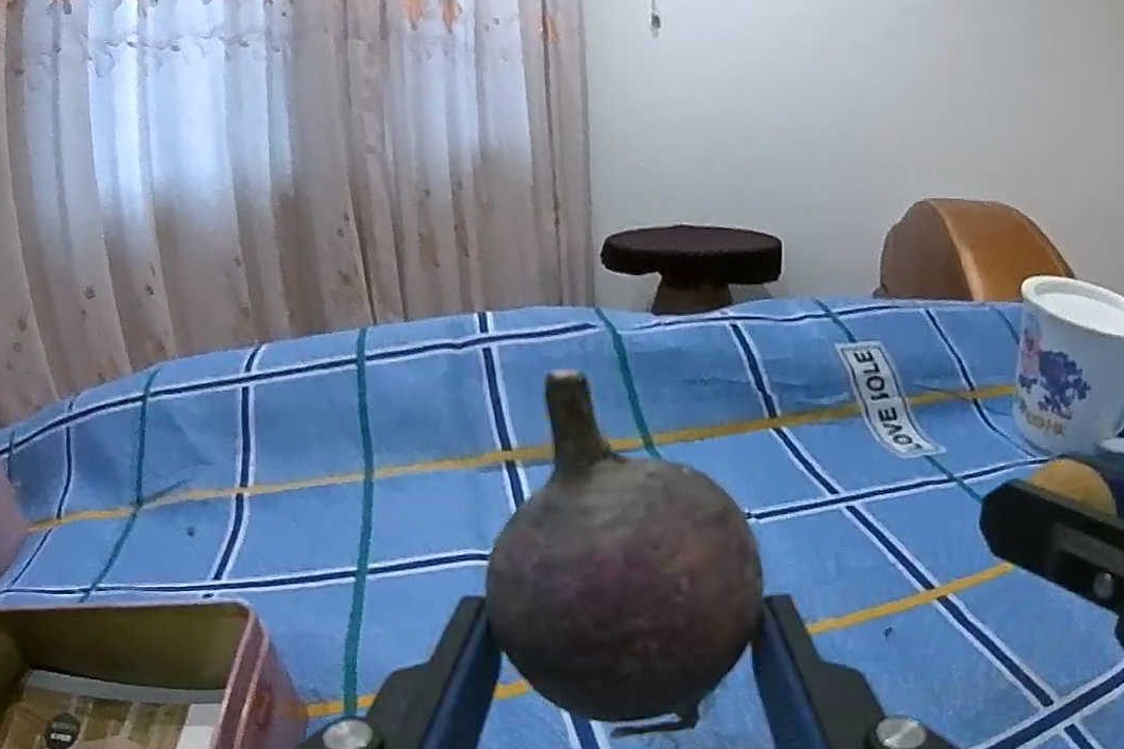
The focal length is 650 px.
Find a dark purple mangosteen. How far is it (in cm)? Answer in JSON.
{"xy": [629, 608], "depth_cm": 9.1}
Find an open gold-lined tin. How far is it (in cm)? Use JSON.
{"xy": [116, 628], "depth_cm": 17.4}
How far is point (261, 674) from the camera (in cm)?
16.5
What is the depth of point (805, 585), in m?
0.255
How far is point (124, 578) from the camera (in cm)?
25.1
